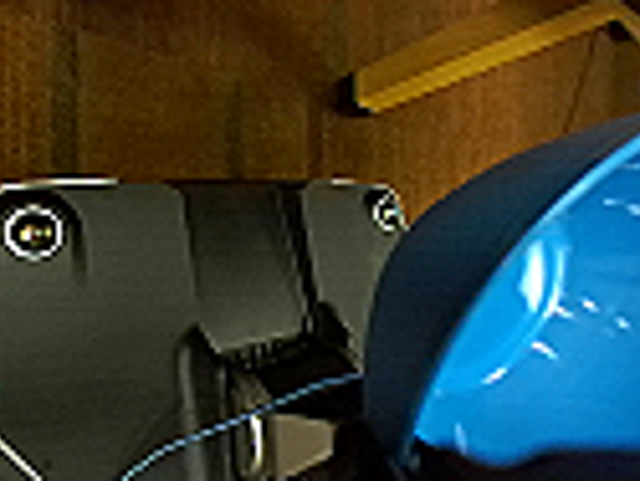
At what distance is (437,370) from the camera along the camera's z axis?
104 millimetres

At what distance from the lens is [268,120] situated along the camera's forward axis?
3.312 feet

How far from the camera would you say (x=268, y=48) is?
3.339 feet

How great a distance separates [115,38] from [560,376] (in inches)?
34.35

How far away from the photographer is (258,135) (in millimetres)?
990

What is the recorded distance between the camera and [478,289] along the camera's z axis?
0.098 m

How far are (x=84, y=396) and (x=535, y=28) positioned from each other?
859mm

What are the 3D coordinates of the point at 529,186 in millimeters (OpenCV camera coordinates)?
(46, -12, 106)

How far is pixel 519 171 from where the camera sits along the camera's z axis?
0.380ft

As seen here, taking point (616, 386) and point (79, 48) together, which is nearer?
point (616, 386)

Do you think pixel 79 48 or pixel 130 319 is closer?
pixel 130 319

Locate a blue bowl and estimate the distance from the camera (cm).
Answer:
(581, 319), 18.8 cm

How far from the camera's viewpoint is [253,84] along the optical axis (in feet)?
3.241

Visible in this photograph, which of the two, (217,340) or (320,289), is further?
(320,289)

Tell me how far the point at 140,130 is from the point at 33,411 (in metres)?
0.532

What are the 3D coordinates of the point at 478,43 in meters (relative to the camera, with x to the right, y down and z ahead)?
(0.287, -0.359, 0.865)

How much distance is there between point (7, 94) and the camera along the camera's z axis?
692mm

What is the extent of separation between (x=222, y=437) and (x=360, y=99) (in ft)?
2.628
